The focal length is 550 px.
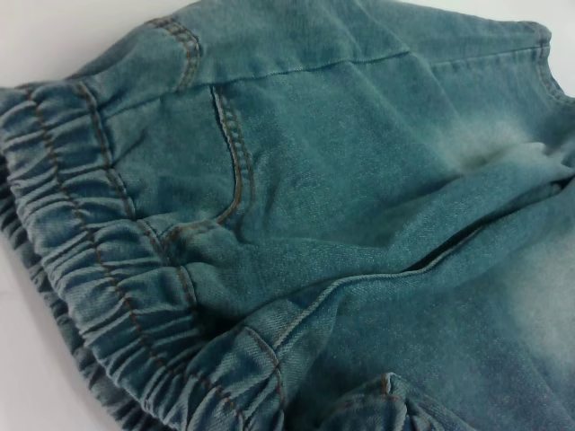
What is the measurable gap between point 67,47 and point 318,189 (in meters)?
0.142

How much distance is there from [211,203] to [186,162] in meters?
0.022

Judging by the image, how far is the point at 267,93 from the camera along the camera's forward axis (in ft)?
0.953

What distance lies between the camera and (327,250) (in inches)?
10.37

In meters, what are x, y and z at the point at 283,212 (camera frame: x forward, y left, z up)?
(0.271, -0.001, 0.003)

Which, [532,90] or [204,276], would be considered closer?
[204,276]

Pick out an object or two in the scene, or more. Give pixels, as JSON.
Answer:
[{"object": "waist", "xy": [80, 224]}]

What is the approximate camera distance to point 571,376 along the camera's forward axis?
0.335 m

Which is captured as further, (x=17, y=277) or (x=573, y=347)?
(x=573, y=347)

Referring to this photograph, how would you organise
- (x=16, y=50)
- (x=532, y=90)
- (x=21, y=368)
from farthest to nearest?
(x=532, y=90)
(x=16, y=50)
(x=21, y=368)

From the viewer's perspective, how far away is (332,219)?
291mm

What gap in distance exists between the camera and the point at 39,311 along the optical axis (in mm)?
207

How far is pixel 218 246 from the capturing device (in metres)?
0.235

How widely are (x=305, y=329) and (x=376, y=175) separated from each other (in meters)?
0.127

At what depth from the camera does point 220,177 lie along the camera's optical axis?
25.5 cm

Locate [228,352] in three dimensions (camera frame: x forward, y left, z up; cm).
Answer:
(20.7, 2.0, -5.1)

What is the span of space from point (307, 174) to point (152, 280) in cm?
11.0

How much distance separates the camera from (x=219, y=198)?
0.823 ft
